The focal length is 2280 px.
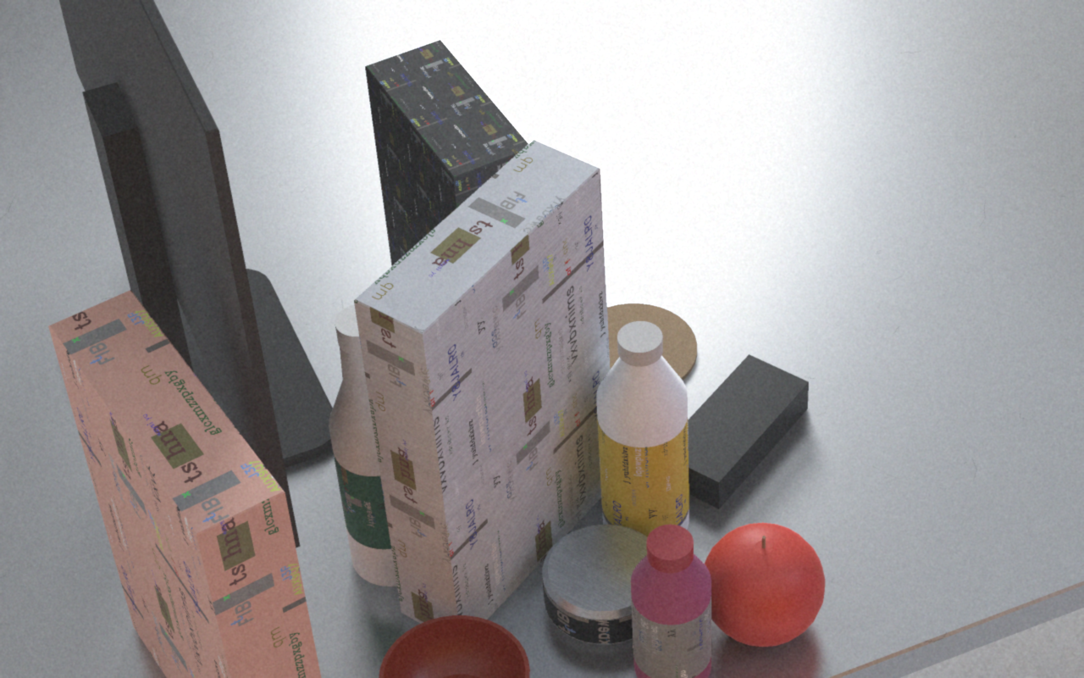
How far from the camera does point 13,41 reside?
6.881 feet

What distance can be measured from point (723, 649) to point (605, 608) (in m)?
0.087

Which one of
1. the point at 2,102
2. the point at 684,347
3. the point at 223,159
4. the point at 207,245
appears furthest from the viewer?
the point at 2,102

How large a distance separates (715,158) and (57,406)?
1.909ft

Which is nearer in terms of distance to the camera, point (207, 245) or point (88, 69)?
point (207, 245)

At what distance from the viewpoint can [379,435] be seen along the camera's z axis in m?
1.461

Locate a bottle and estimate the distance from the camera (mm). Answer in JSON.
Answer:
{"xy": [643, 436], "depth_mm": 1534}

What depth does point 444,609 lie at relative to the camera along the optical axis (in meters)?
1.549

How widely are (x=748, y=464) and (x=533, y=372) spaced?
0.235 metres

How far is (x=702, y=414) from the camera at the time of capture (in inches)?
65.83

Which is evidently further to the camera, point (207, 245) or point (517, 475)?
point (517, 475)

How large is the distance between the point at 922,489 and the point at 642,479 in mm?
222

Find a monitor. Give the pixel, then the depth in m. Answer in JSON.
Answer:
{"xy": [191, 233], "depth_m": 1.454}

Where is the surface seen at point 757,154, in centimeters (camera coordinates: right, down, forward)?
(18.2, -15.5, 192.5)

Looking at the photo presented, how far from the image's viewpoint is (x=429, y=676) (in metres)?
1.541

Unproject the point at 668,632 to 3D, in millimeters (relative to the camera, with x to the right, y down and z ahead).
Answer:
(82, 190, 1481)

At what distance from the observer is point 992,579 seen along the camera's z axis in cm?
158.4

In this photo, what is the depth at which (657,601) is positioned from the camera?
146.6 centimetres

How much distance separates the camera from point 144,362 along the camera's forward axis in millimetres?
1362
